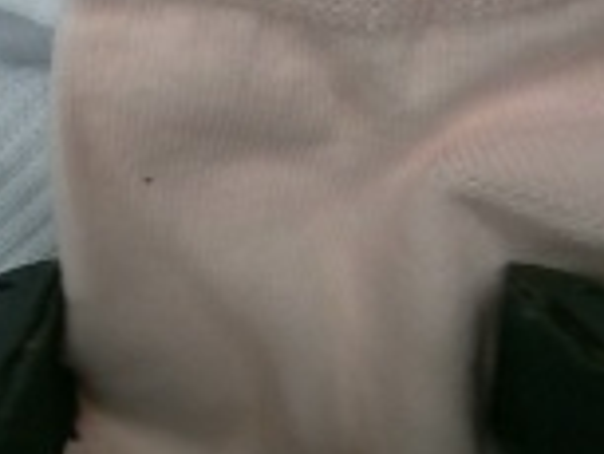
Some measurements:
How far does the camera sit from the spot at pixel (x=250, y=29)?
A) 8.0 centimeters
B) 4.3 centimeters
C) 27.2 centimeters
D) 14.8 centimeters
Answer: A
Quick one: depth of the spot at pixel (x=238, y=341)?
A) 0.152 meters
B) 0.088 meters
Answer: B
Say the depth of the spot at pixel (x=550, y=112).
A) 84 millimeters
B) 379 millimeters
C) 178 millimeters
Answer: A
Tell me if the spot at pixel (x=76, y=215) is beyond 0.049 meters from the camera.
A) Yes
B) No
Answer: A
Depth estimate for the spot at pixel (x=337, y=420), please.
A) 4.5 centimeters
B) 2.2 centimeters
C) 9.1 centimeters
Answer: C
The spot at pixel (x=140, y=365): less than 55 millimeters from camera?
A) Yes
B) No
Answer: B
